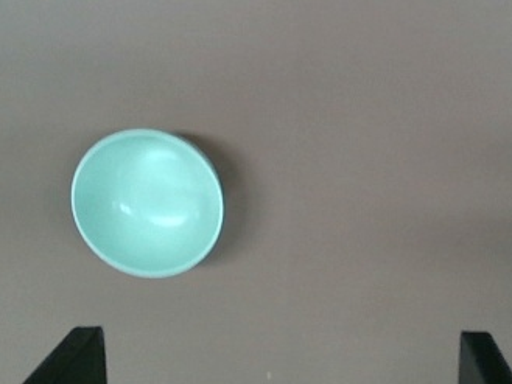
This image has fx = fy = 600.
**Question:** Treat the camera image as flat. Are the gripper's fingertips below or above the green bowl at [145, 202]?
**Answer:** Below

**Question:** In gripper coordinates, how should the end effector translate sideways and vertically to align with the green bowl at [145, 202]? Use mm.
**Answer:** Left: 160 mm; down: 62 mm

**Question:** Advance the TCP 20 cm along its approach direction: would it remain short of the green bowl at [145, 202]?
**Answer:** Yes

